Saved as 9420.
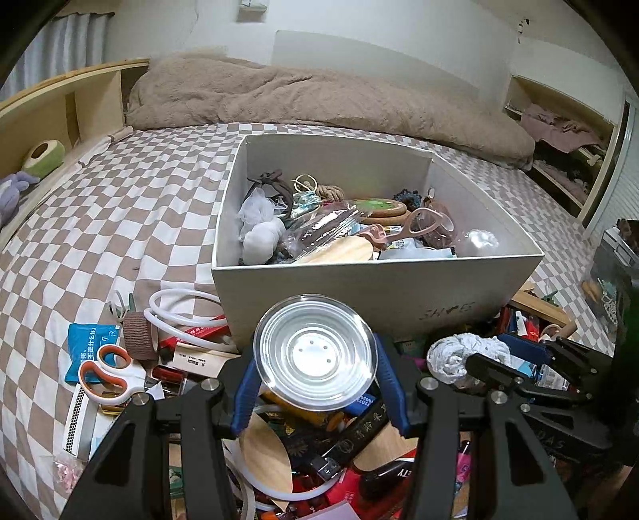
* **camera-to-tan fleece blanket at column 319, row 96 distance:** 72.0 centimetres
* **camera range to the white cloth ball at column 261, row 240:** 21.8 centimetres
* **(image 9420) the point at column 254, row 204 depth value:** 23.7 centimetres
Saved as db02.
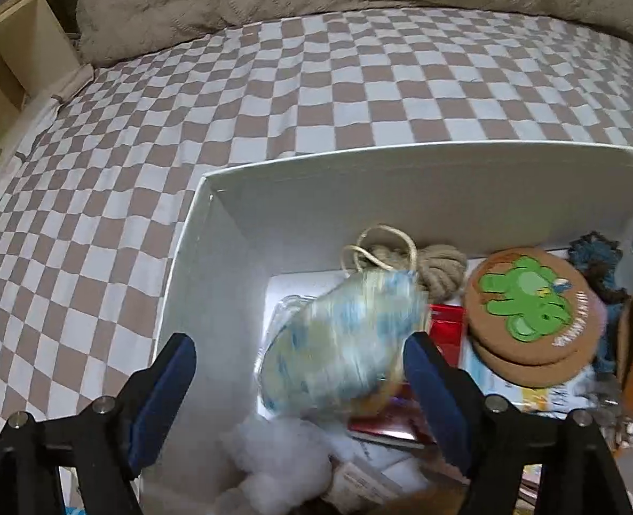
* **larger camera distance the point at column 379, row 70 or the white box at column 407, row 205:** the point at column 379, row 70
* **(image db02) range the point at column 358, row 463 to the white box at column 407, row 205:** 14.9 centimetres
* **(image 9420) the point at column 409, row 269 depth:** 13.9 centimetres
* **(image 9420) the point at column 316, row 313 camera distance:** 11.6 centimetres
